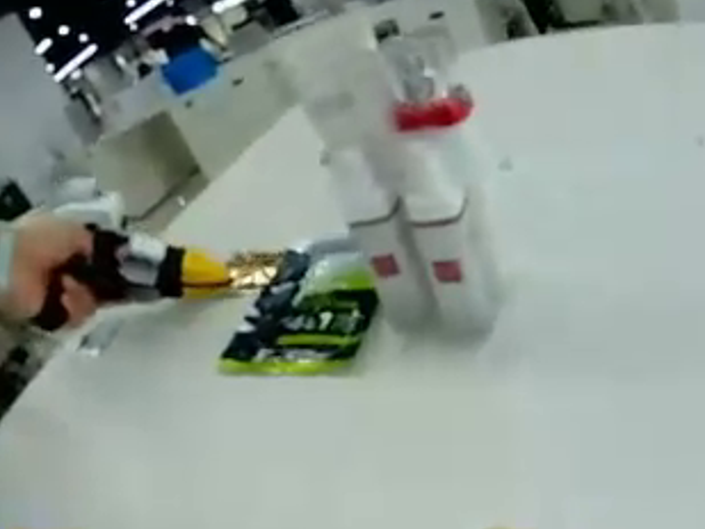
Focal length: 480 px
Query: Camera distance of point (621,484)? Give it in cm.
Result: Approximately 16.7cm.
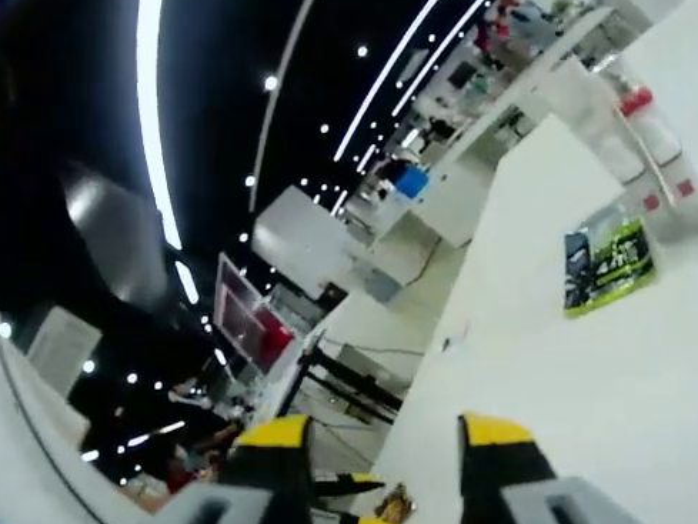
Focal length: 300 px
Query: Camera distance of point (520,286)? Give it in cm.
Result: Approximately 37.4cm.
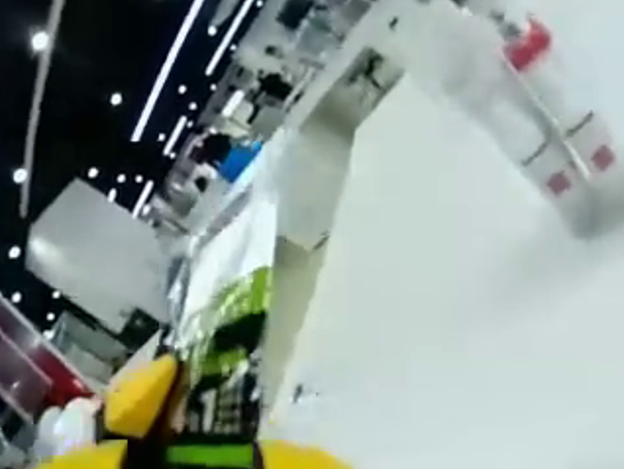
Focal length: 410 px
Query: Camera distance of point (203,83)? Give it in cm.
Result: Approximately 586.9cm.
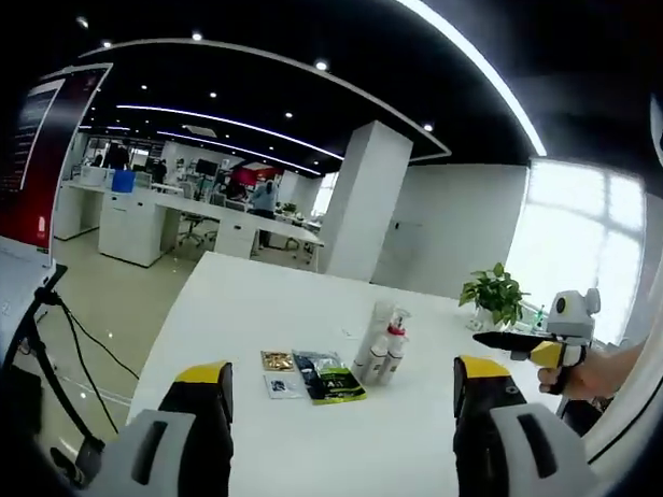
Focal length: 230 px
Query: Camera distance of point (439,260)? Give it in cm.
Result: Approximately 286.3cm.
